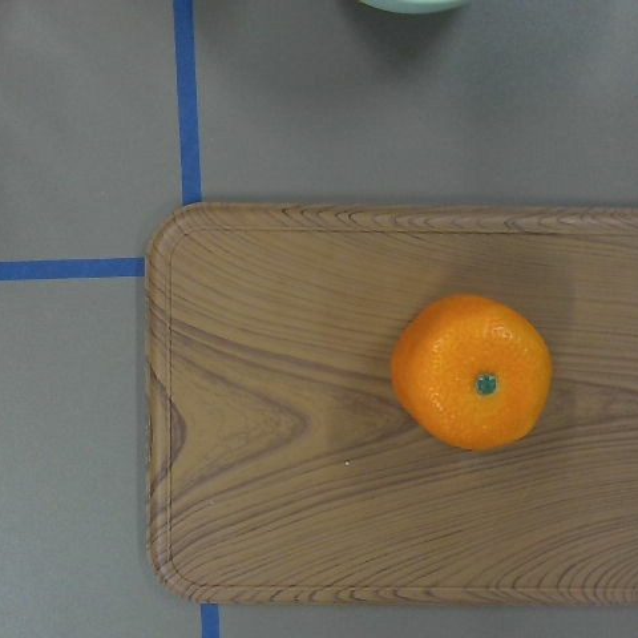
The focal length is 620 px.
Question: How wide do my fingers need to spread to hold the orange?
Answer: ~0.072 m

